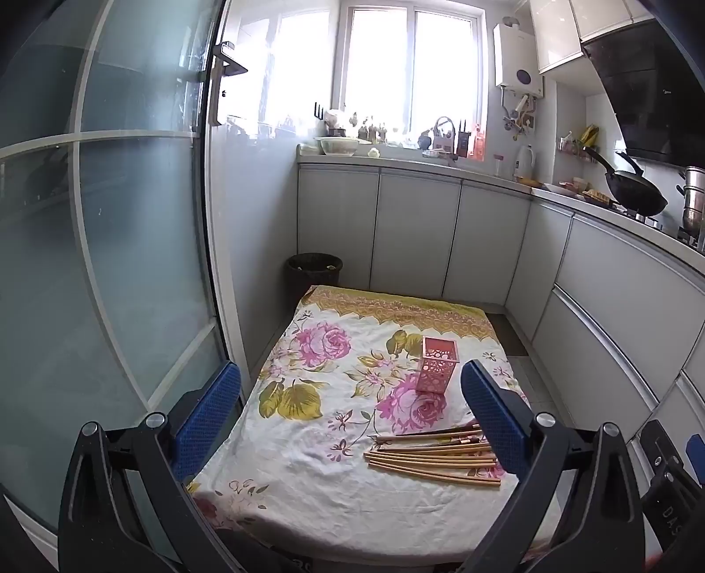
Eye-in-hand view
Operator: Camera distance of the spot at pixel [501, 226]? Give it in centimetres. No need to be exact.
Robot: About 123 centimetres.
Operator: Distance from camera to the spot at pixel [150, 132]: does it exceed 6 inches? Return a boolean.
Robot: True
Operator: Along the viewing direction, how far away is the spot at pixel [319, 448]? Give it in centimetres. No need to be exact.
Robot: About 41 centimetres.
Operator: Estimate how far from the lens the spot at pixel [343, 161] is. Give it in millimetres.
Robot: About 1193 millimetres.
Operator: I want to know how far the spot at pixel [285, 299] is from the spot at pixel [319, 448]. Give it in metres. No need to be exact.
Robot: About 0.94 metres.
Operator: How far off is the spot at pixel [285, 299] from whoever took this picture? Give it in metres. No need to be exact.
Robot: About 1.29 metres.
